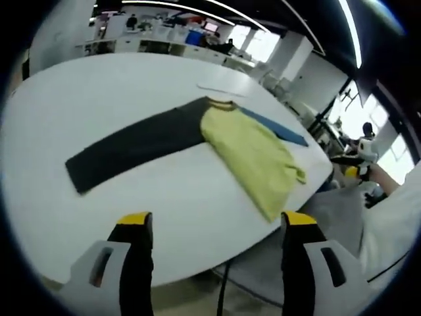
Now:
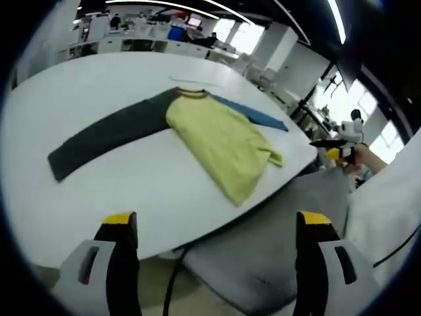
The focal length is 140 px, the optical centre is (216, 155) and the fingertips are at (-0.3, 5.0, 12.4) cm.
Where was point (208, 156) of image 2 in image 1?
[243, 171]
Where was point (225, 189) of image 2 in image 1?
[260, 206]
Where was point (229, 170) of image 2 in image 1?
[262, 187]
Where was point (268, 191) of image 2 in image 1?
[294, 207]
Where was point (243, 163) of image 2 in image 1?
[275, 180]
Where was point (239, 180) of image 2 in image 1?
[272, 196]
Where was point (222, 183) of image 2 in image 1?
[257, 199]
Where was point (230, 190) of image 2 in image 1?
[264, 207]
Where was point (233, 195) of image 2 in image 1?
[266, 211]
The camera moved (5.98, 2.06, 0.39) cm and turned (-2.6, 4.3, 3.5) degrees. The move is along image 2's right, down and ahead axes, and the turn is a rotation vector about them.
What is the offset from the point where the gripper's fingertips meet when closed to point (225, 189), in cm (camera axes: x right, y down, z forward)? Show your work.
Match in image 1: (260, 206)
Lens distortion: too large to triangulate
Depth by eye ~ 27.0 cm
Right of the camera ~ 1.9 cm
Down from the camera ~ 6.9 cm
From the fingertips = (right, down, depth) - fingertips = (1.9, 6.9, 27.0) - (-0.3, 5.0, 12.4) = (2.2, 1.9, 14.6) cm
Between the fingers? no
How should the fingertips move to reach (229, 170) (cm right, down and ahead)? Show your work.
Match in image 1: (262, 187)
Lens distortion: too large to triangulate
Depth by eye ~ 29.5 cm
Right of the camera ~ 2.7 cm
Down from the camera ~ 3.4 cm
From the fingertips = (right, down, depth) - fingertips = (2.7, 3.4, 29.5) - (-0.3, 5.0, 12.4) = (3.0, -1.6, 17.1) cm
Between the fingers? no
